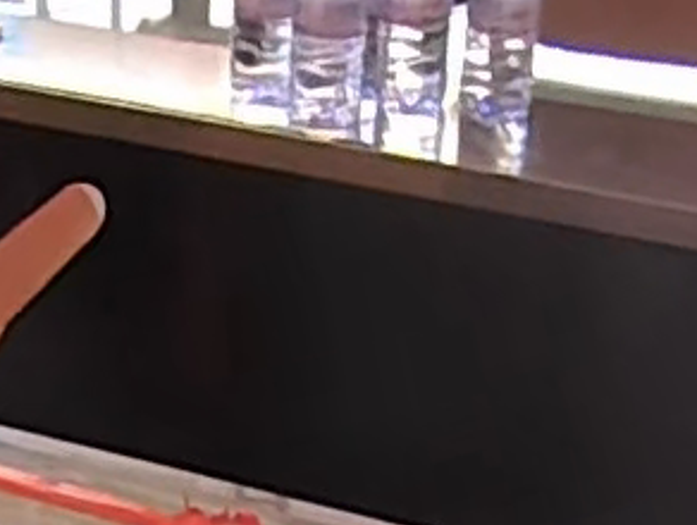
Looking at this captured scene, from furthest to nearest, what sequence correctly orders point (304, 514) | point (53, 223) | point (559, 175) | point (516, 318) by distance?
point (516, 318)
point (559, 175)
point (304, 514)
point (53, 223)

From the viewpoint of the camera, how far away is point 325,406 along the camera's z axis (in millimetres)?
1354

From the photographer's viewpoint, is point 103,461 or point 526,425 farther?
point 526,425

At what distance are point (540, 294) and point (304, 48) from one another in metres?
0.307

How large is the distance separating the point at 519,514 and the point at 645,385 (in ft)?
0.603

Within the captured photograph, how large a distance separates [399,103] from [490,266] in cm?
18.4

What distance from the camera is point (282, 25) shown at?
110.2 cm

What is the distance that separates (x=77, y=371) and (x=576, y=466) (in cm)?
54.5

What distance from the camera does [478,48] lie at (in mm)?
1122

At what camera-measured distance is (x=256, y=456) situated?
4.622ft

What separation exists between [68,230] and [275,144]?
0.549 metres

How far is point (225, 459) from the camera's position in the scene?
56.02 inches

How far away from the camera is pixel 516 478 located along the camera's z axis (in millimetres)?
1253

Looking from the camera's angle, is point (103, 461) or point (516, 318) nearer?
point (103, 461)

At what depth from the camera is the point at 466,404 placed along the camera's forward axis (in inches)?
50.35

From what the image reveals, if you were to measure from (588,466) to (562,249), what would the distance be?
0.192 m

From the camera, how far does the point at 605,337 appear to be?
1181mm

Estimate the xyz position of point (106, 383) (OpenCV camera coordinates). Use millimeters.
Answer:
(-255, 127, 1450)

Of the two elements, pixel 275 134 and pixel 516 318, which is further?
pixel 516 318

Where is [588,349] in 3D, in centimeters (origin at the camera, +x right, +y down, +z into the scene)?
(20.7, 7.5, 119.4)

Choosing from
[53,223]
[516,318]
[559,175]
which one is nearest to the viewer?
[53,223]

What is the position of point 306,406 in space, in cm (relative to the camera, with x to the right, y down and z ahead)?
(-4.1, 14.3, 135.8)

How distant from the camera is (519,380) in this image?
48.87 inches
